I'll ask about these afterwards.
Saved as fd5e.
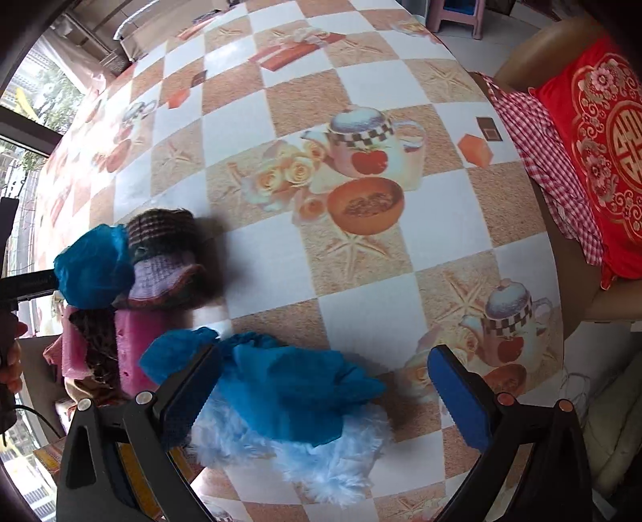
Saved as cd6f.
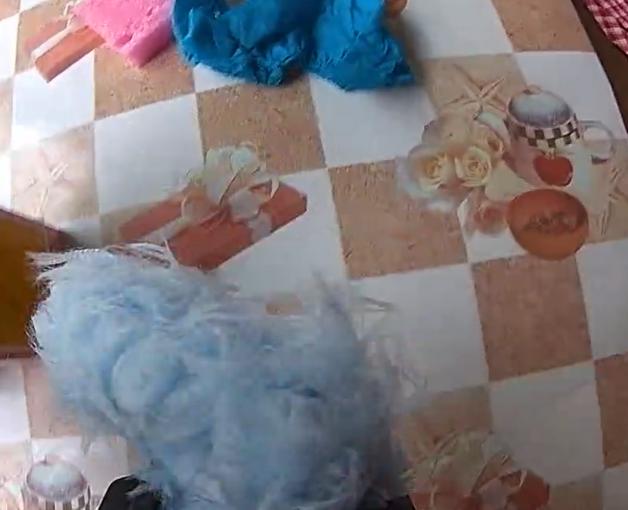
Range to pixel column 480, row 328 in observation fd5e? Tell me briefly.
Around 14.8 cm.
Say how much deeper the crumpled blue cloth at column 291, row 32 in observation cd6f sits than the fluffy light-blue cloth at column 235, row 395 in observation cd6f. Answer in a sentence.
I'd say 18.6 cm.
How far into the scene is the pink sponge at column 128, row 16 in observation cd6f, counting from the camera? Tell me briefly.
Roughly 26.5 cm.
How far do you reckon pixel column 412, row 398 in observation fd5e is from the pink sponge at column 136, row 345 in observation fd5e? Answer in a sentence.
My estimate is 20.8 cm.
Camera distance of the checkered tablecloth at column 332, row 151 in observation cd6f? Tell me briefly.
26.6 cm or so.
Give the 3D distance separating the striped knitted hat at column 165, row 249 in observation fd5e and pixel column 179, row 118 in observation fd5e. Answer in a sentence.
I get 15.9 cm.
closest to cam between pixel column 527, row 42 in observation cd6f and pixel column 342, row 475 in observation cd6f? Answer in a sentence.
It looks like pixel column 342, row 475 in observation cd6f is nearer.
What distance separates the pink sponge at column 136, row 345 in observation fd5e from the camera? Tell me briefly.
Depth: 14.2 cm.
